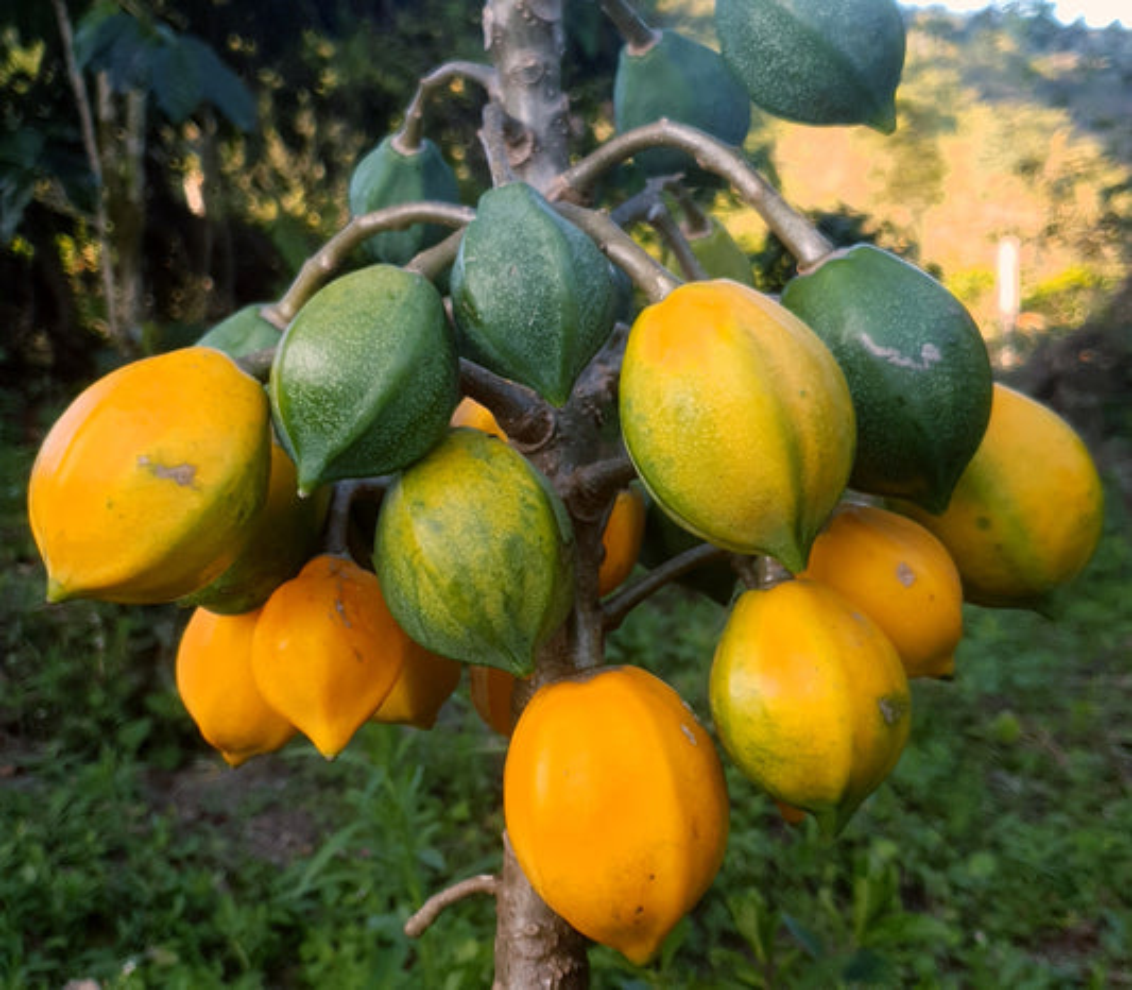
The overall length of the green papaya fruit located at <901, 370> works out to 0.100 m.
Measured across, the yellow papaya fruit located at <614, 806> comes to 0.078 m.
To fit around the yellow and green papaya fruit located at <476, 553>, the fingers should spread 0.070 m.
